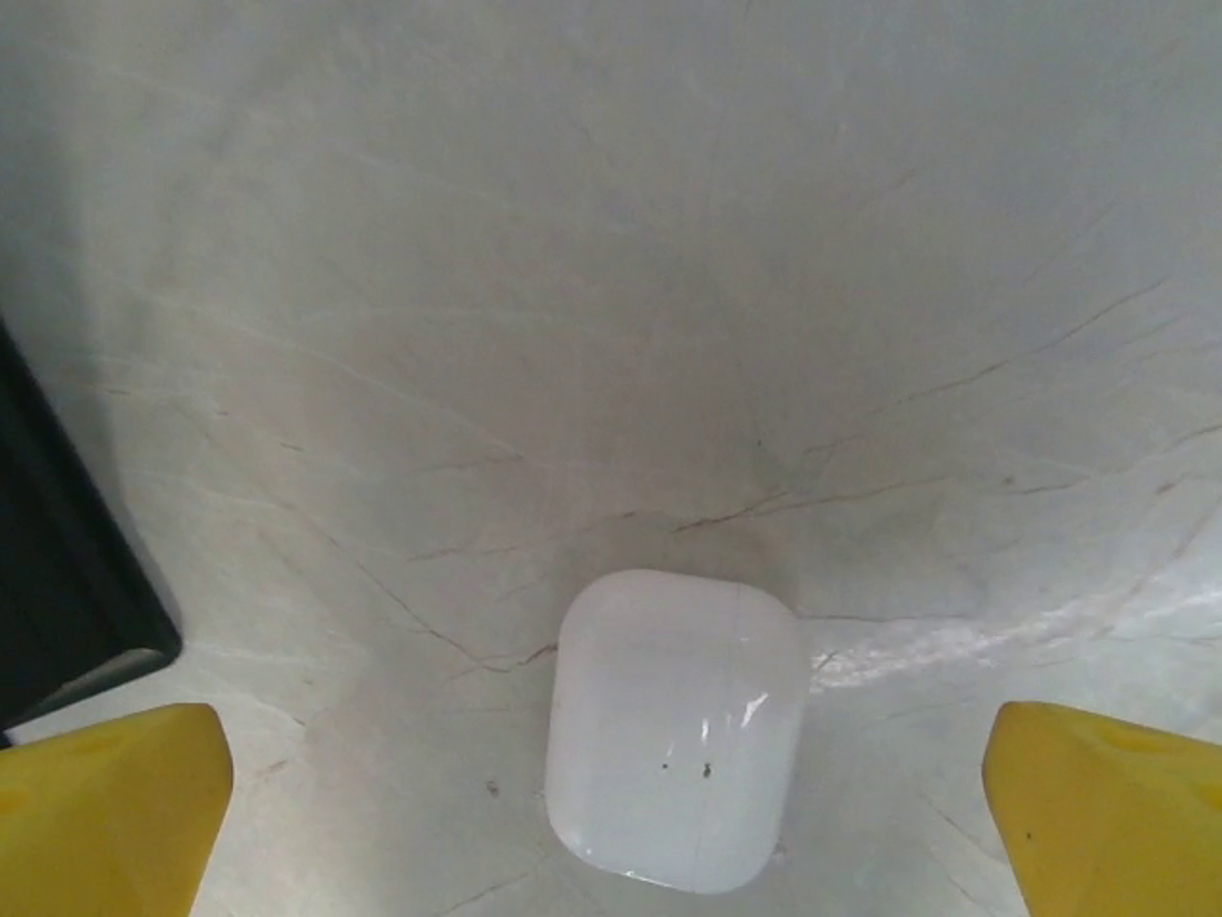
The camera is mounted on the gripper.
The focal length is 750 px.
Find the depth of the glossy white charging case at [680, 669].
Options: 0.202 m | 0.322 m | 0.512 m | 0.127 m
0.127 m

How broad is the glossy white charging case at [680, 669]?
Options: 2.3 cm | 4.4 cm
4.4 cm

